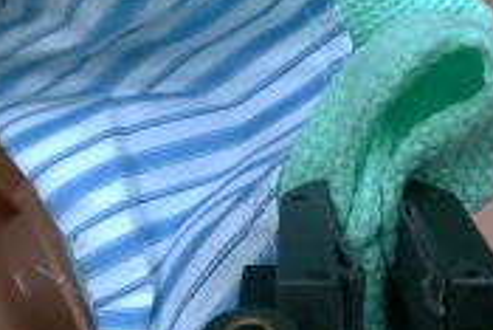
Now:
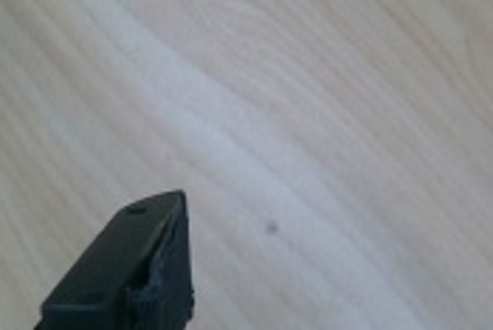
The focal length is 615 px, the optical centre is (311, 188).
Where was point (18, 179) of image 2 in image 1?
out of view
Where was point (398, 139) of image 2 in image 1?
out of view
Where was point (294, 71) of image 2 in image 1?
out of view
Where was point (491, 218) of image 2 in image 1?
out of view
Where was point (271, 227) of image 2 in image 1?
out of view
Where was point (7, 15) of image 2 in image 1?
out of view
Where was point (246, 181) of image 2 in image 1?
out of view
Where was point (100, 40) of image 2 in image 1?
out of view
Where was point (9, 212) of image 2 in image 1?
out of view
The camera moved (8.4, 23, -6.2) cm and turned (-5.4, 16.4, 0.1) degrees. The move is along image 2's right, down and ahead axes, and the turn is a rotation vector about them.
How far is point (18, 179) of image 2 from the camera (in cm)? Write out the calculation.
In image 1: out of view, so can't triangulate
Estimated depth ~ 18.6 cm
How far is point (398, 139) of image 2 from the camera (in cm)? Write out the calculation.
In image 1: out of view, so can't triangulate
Estimated depth ~ 22.8 cm
